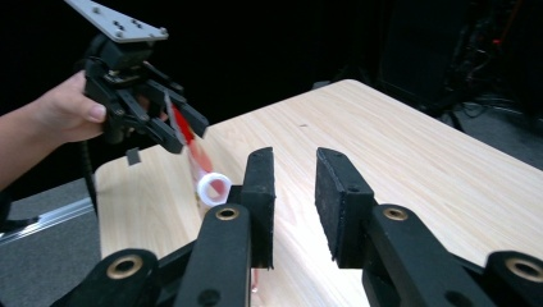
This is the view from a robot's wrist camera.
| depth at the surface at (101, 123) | 33.2 cm |
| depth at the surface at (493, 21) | 149.3 cm |
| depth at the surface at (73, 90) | 29.0 cm |
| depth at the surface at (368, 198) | 7.3 cm |
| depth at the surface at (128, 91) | 30.1 cm |
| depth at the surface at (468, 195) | 38.6 cm |
